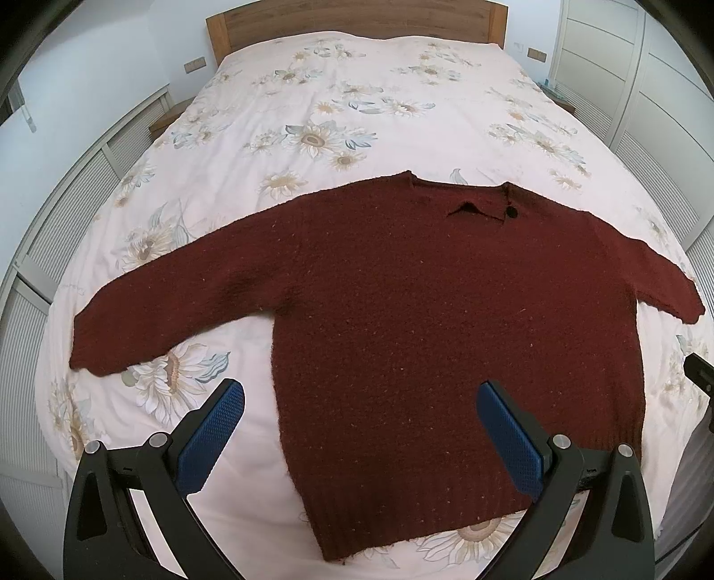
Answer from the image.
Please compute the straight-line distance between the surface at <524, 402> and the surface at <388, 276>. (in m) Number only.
0.205
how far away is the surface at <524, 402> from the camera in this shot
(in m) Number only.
0.231
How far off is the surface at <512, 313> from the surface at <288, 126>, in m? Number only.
0.598
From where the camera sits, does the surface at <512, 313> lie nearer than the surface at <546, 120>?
Yes
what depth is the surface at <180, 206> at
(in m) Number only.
0.406
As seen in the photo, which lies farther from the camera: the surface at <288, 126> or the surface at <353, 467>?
surface at <288, 126>
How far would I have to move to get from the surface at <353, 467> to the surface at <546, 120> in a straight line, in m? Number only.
1.043
